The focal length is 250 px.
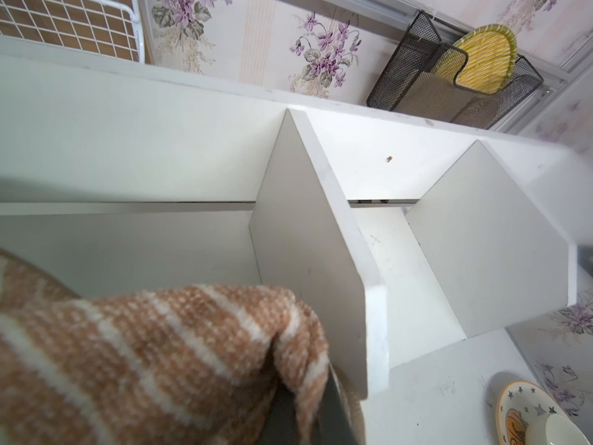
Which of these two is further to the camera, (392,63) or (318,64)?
(318,64)

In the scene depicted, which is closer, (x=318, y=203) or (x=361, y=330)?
(x=361, y=330)

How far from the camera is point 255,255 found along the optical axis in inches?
8.27

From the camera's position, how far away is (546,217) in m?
0.176

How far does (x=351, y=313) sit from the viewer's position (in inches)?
3.93

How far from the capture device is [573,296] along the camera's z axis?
0.541ft

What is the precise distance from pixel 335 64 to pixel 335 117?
32.9 cm

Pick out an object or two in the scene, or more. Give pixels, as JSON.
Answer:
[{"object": "cloth", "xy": [141, 347]}]

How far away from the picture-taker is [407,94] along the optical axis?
0.370 meters

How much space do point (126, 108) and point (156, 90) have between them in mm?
17

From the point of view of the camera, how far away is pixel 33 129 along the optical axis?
119 mm

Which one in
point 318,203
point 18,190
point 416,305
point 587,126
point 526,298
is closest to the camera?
point 318,203

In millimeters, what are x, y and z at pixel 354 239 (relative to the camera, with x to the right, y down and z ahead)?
(25, 7, 104)

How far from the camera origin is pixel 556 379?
58.0 cm

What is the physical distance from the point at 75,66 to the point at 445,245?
299 millimetres

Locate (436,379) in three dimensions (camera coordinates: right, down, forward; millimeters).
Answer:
(269, 281, 467)

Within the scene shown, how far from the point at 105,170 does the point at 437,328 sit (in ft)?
0.926

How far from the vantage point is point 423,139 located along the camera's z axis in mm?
201
